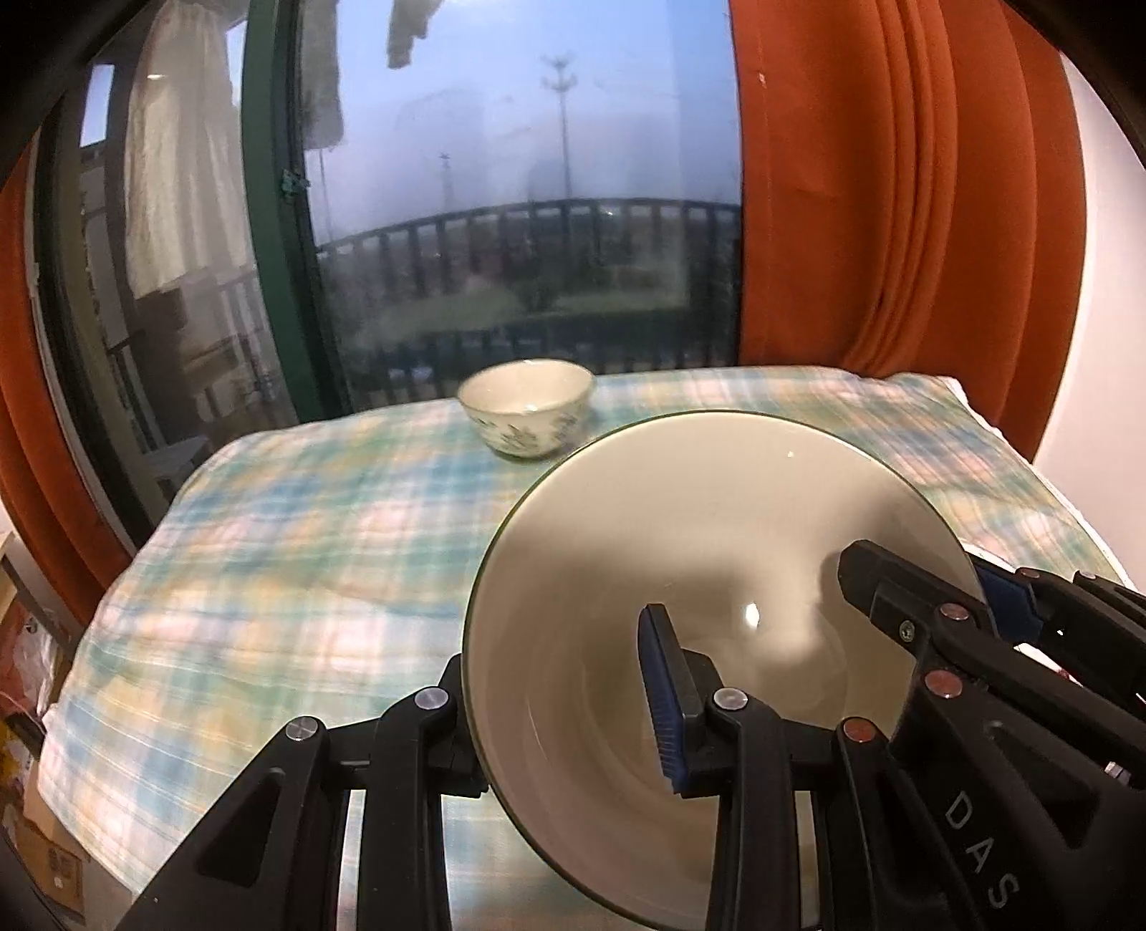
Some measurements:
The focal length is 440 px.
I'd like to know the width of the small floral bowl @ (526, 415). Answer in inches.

4.1 inches

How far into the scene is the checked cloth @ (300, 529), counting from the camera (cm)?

34.2 centimetres

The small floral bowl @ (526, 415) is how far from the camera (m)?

0.340 metres

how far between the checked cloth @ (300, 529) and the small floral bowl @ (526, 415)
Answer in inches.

9.1 inches

